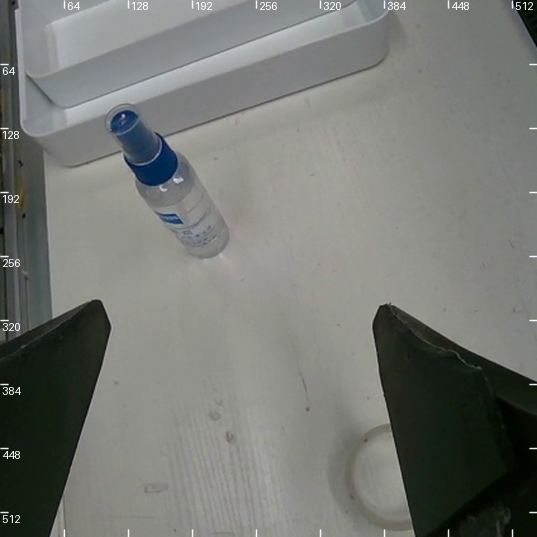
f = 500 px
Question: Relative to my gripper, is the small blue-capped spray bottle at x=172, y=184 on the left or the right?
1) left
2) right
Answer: 1)

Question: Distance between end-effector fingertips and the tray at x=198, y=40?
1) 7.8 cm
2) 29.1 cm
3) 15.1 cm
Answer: 2)

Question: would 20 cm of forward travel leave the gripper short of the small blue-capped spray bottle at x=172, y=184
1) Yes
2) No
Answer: 2)

